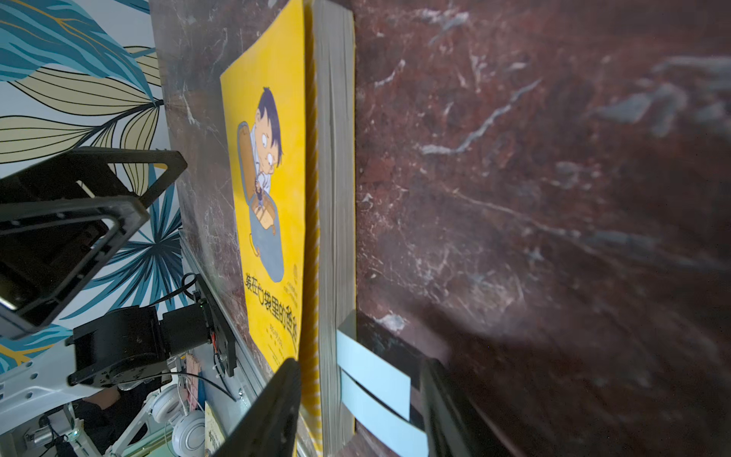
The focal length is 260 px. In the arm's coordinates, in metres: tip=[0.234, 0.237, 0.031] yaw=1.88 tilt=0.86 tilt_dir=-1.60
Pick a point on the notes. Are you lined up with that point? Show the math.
Notes: at (374, 372)
Going straight down, the gripper lands at: (406, 339)
Error right in the image: about -0.008 m
Error up in the image: about -0.016 m
Image right, in the arm's axes = (cos(yaw), sin(yaw)) = (cos(1.88), sin(1.88)) = (-0.304, 0.953)
Image up, in the arm's axes = (-sin(yaw), cos(yaw)) = (-0.953, -0.304)
Move = error right * image right + error up * image up = -0.008 * (-0.304, 0.953) + (-0.016) * (-0.953, -0.304) = (0.018, -0.003) m
Target = tip + move = (0.234, 0.237) + (0.018, -0.003) = (0.252, 0.234) m
Length of the move = sqrt(0.018^2 + (-0.003)^2) = 0.018 m
Lined up (within 0.02 m)? 0.018 < 0.02, so yes
